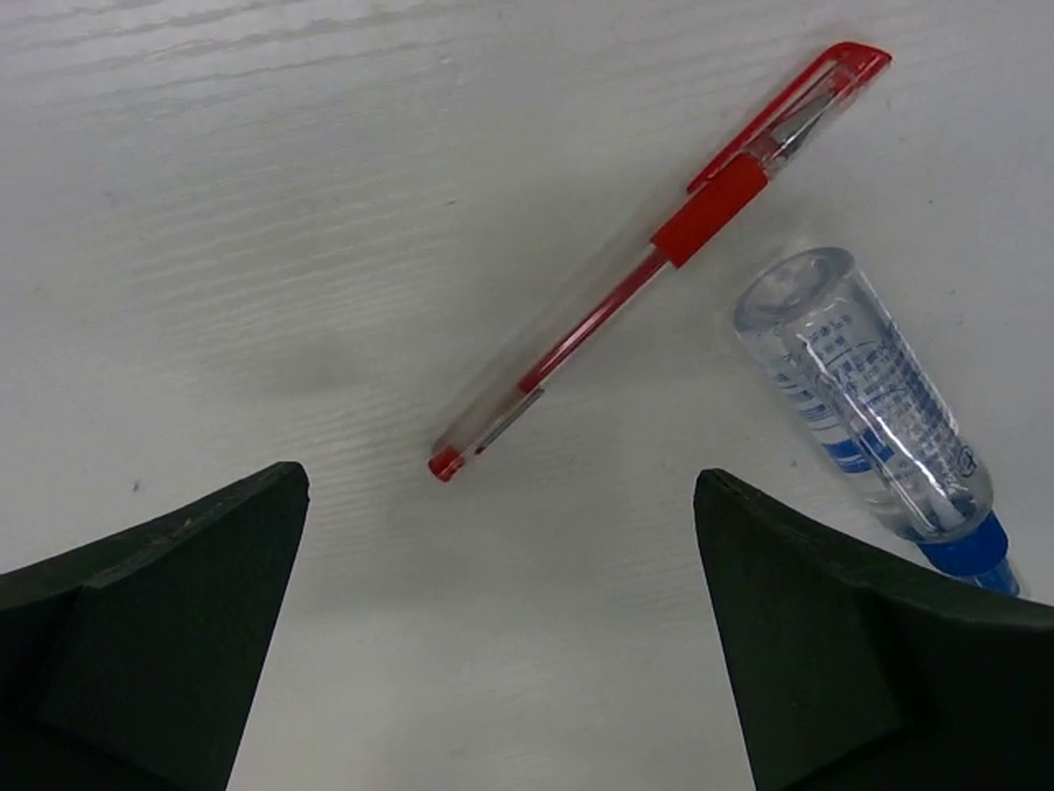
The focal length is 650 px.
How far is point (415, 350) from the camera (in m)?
0.168
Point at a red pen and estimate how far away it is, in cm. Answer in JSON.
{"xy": [832, 81], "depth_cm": 14.7}
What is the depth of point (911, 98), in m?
0.153
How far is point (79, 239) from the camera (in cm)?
15.1
